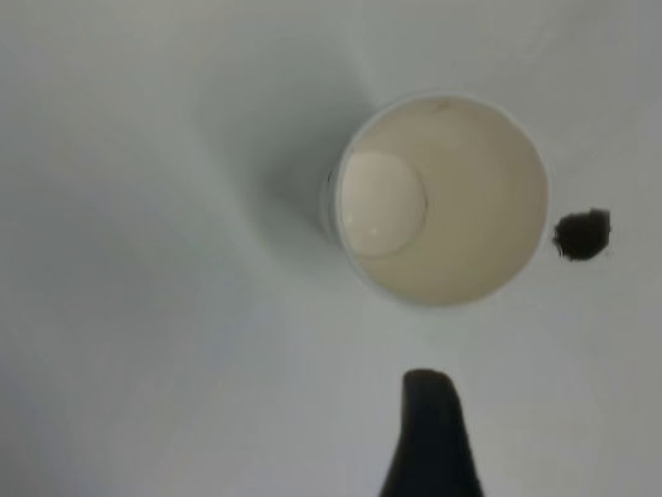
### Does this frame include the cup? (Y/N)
Y

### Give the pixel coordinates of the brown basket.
not in frame

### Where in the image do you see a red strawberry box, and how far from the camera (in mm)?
not in view

